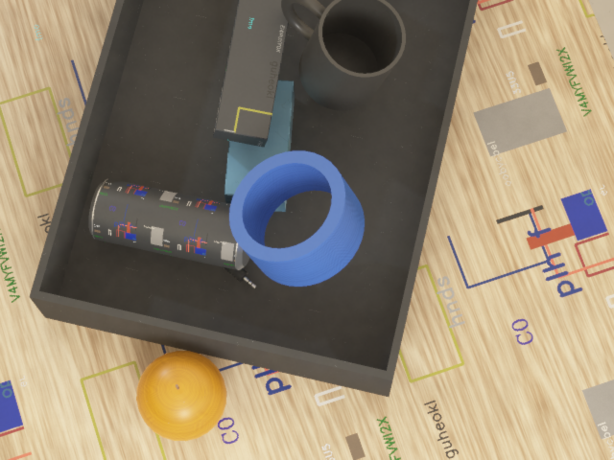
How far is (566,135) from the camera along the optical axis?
1.36 metres

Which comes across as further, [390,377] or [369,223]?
[369,223]

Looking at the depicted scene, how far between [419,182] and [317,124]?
10.4 cm

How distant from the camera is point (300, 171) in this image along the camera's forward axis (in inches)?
49.38

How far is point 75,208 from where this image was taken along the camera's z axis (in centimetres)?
131.3

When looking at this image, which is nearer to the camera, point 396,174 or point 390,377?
point 390,377

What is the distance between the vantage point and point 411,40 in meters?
1.39

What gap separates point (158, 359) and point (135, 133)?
0.22m

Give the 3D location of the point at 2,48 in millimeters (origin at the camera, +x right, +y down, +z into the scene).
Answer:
(-273, -163, 1391)

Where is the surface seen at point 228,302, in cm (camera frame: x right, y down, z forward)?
(-6.7, 6.2, 132.1)

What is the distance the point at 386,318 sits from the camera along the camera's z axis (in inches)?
51.80

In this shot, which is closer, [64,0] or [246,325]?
[246,325]

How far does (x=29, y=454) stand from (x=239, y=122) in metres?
0.33

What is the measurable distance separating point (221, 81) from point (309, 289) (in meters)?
0.21

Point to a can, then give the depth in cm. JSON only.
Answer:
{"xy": [165, 223], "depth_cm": 128.1}

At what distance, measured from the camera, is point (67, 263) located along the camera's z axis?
4.366ft

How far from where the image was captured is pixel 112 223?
1290 mm

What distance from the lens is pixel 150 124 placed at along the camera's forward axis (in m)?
1.37
